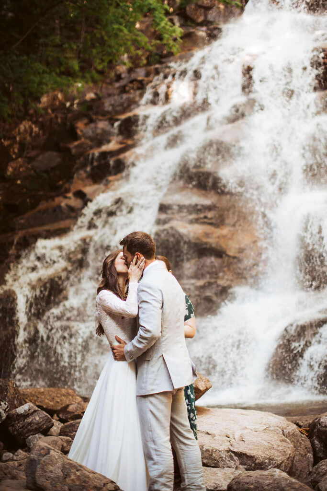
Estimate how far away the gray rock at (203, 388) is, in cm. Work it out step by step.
Edges: (197, 372), (197, 400)
Actual span ≈ 31.6 cm
Apparent span = 400 - 372 = 28 px
Focal length ≈ 420 px
Depth = focal length * actual span / apparent span = 420 * 31.6 / 28 = 474.0 cm
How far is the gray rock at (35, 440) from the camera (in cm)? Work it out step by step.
Edges: (27, 447), (42, 434)
Actual span ≈ 22.1 cm
Apparent span = sqrt((42 - 27)^2 + (447 - 434)^2) = 20 px
Depth = focal length * actual span / apparent span = 420 * 22.1 / 20 = 464.1 cm
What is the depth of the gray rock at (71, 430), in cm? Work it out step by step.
Edges: (80, 418), (72, 439)
Actual span ≈ 27.4 cm
Apparent span = sqrt((80 - 72)^2 + (439 - 418)^2) = 22 px
Depth = focal length * actual span / apparent span = 420 * 27.4 / 22 = 523.1 cm
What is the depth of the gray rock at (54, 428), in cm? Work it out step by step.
Edges: (58, 420), (51, 436)
Actual span ≈ 20.7 cm
Apparent span = sqrt((58 - 51)^2 + (436 - 420)^2) = 17 px
Depth = focal length * actual span / apparent span = 420 * 20.7 / 17 = 511.4 cm
